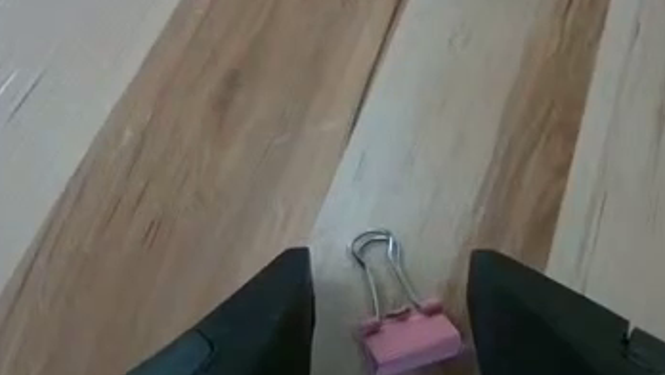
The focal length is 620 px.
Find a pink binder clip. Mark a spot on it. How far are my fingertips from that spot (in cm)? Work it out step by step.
Where the fingertips would meet: pixel (401, 282), depth: about 11.0 cm
Pink binder clip: pixel (409, 339), depth: about 10.8 cm
Ahead = object depth - fingertip depth = 10.8 - 11.0 = -0.2 cm
Right of the fingertips: about 0.1 cm
Down from the fingertips: about 1.0 cm
Straight-line distance = sqrt(ahead^2 + right^2 + down^2) = sqrt((-0.2)^2 + 0.1^2 + 1.0^2) = 1.0 cm
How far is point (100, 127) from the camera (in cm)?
11.6
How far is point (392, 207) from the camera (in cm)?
11.8
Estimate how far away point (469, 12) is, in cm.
13.6
